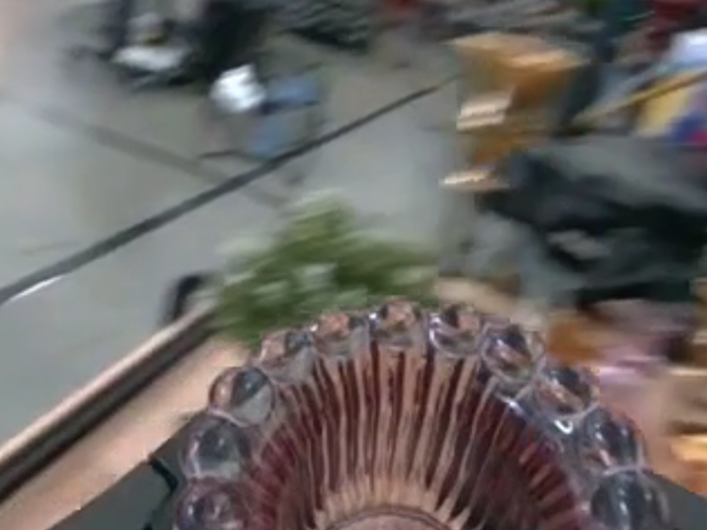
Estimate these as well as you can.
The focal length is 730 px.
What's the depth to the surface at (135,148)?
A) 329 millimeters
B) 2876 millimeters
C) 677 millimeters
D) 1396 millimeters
B
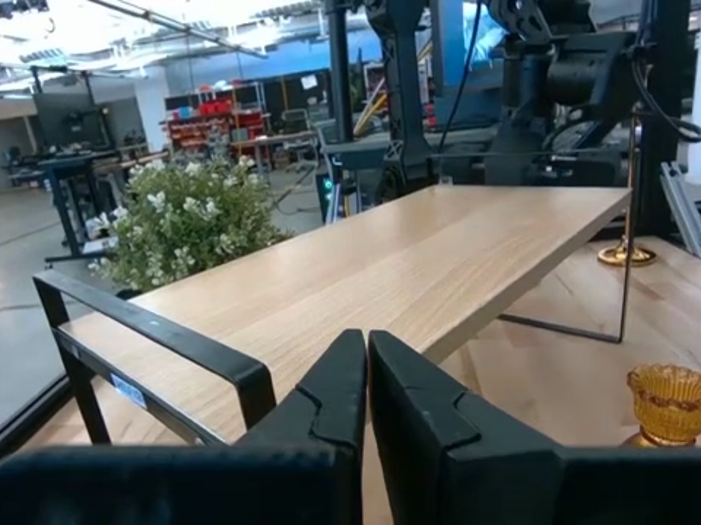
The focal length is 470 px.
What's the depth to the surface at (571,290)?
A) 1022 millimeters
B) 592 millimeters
B
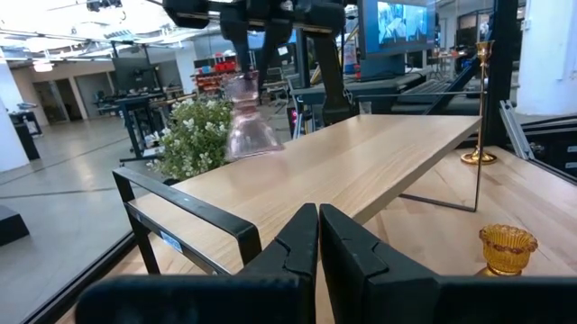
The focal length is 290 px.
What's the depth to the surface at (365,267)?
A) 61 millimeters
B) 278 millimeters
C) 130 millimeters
A
